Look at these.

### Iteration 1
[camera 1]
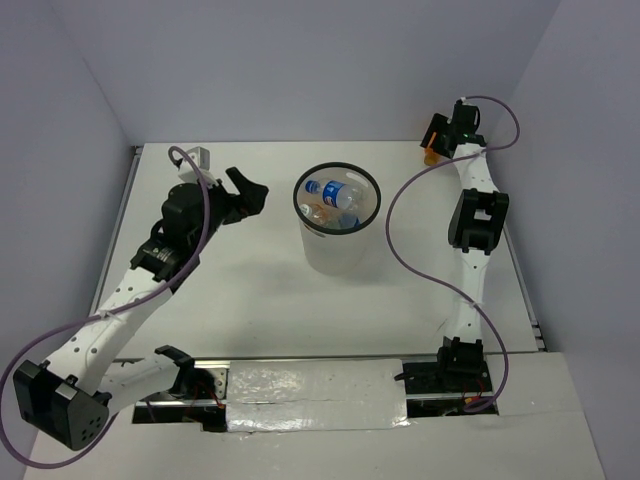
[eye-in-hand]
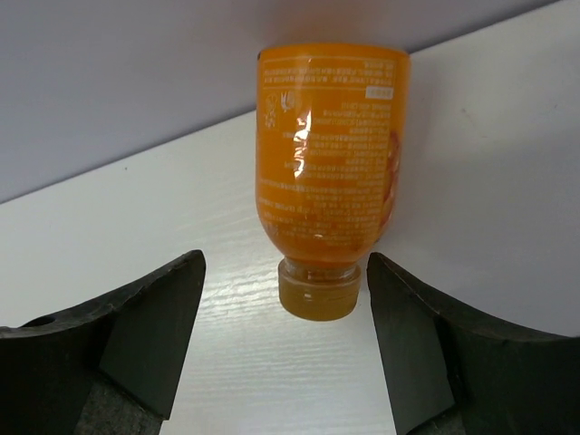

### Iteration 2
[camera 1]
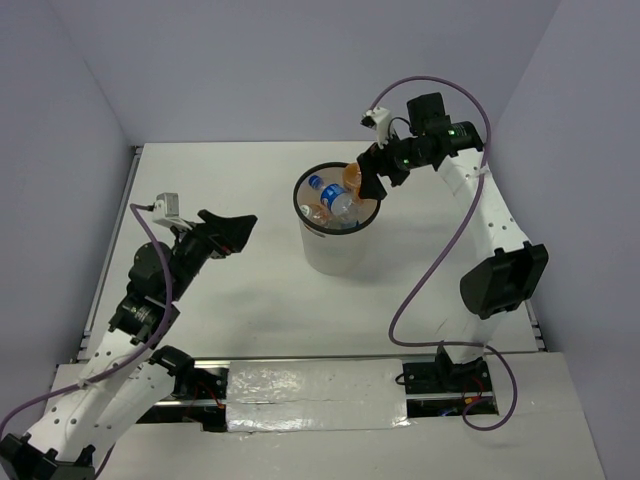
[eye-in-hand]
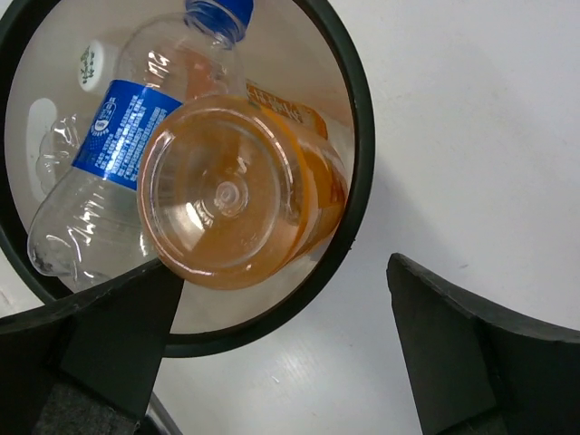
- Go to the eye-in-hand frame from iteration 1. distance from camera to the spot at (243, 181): 21 centimetres
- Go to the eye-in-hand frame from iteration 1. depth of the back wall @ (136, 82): 15 centimetres
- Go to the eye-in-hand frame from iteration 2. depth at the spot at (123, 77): 15 centimetres
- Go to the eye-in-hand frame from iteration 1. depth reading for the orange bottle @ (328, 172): 13 centimetres
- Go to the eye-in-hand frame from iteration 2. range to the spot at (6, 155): 18 centimetres
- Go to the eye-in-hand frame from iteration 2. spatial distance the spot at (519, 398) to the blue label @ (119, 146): 15 centimetres
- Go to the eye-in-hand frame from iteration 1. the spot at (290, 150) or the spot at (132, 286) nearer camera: the spot at (132, 286)
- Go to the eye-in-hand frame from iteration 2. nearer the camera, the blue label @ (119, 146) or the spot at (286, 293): the blue label @ (119, 146)
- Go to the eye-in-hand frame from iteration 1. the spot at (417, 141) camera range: 18 centimetres
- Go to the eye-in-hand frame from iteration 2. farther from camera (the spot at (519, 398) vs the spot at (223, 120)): the spot at (223, 120)
